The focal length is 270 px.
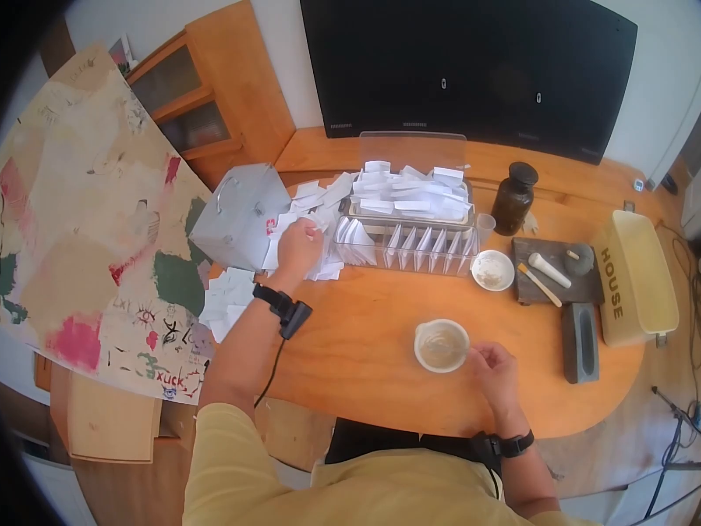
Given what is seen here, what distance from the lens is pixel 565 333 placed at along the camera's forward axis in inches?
15.87

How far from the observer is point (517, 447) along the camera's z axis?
27.4 cm

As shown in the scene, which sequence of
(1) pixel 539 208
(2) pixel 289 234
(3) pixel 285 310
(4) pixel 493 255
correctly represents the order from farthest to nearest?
(1) pixel 539 208, (4) pixel 493 255, (2) pixel 289 234, (3) pixel 285 310

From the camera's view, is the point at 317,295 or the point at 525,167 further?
the point at 317,295

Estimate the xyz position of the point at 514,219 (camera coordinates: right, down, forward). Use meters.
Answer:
(0.342, -0.094, 0.488)

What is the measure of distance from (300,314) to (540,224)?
621mm

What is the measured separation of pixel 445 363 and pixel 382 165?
44.2 cm

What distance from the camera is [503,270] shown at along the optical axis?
0.507 meters

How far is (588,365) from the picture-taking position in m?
0.328

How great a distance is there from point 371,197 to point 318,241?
0.489 feet

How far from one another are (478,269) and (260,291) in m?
0.428

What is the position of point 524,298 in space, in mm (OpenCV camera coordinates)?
(338, 70, 446)

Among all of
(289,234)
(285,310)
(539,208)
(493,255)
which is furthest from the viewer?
(539,208)

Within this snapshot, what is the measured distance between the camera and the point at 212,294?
623 mm

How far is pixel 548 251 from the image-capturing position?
46.6 centimetres

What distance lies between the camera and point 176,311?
1.043 m

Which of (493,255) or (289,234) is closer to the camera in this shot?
(289,234)

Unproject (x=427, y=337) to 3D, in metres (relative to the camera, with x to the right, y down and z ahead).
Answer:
(0.140, 0.140, 0.473)

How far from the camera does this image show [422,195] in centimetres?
48.4

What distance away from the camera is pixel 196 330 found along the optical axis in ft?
3.720

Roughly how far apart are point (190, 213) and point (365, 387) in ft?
3.631

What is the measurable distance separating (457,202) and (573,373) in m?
0.416
